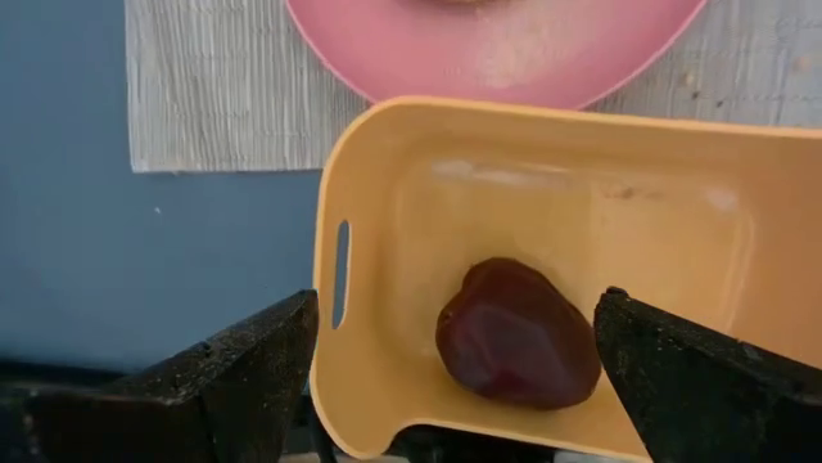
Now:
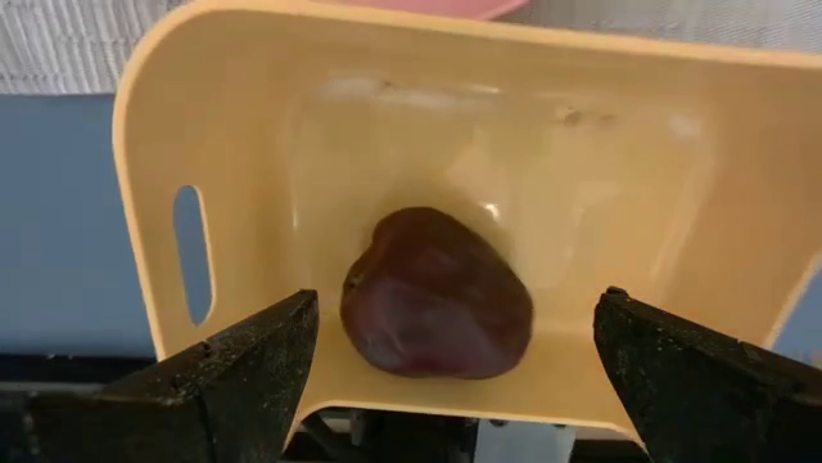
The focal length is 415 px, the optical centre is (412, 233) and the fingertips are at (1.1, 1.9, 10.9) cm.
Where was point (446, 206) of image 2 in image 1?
[523, 263]
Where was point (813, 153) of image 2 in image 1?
out of view
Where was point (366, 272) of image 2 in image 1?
[459, 306]
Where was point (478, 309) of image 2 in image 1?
[554, 337]
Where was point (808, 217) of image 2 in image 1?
out of view
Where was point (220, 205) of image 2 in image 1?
[357, 243]
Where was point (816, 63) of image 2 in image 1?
[818, 135]
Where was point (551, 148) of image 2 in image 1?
[610, 218]
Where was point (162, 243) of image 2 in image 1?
[328, 258]
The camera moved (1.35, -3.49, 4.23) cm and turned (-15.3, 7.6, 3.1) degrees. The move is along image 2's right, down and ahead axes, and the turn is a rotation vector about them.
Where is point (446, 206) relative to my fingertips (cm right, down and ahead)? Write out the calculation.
Match in image 1: (523, 263)
Lens distortion: small
Corrected for the turn = (523, 263) rotated by (15.3, -7.6, -3.1) degrees = (465, 147)
Parallax in y = 147 - 206 = -59 px
Pixels from centre = 147 - 233 = -86 px
Depth = (focal length * move down - pixels from centre * move ahead) / parallax = (415 * (-3.49) - (-86) * 4.23) / (-59) = (-1448.35 - (-363.78)) / (-59) = -1084.57 / (-59) = 18.4 cm
Right of the camera = (x - centre x) * depth / focal length = (446 - 412) * 18.4 / 415 = 1.5 cm
Down from the camera = (y - centre y) * depth / focal length = (206 - 233) * 18.4 / 415 = -1.2 cm
From the fingertips = (right, down, depth) - fingertips = (1.5, -1.2, 18.4) - (1.1, 1.9, 10.9) = (0.4, -3.1, 7.5) cm
Between the fingers? no
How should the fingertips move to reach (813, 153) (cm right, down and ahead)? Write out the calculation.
Match in image 1: out of view, so can't triangulate
Estimated depth ≈ 12.4 cm
Right of the camera ≈ 12.2 cm
Down from the camera ≈ -2.4 cm
From the fingertips = (right, down, depth) - fingertips = (12.2, -2.4, 12.4) - (1.1, 1.9, 10.9) = (11.1, -4.3, 1.5) cm
Between the fingers? no
